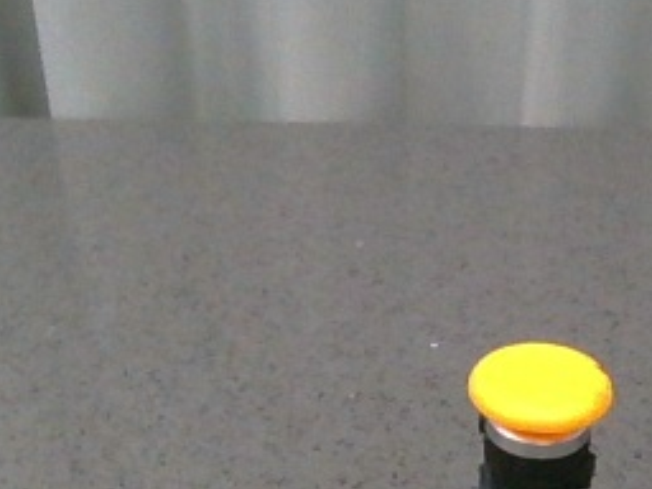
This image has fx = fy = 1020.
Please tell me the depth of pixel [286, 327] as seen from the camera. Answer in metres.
0.439 metres
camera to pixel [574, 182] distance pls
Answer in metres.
0.584 metres
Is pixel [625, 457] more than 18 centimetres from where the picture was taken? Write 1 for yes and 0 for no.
1
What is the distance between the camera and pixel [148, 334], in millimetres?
439 millimetres
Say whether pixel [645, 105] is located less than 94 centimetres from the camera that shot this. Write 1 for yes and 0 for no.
1
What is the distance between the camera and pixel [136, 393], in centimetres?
39.8 centimetres
